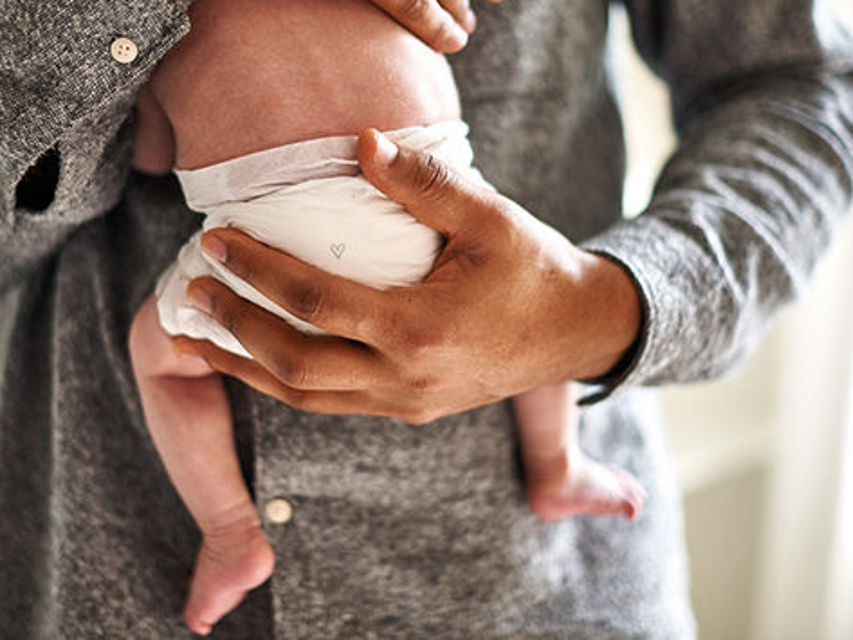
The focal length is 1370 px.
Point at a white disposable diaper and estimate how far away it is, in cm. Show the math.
Pixel: (305, 222)
Edges: (157, 283), (471, 161)
Span in pixels = sqrt((471 - 157)^2 + (283 - 161)^2) = 337 px
Real span ≈ 13.0 cm
Depth = focal length * real span / span in pixels = 1370 * 13.0 / 337 = 52.8 cm
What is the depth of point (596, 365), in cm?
53.4
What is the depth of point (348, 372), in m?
0.50
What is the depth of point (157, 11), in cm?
48.5
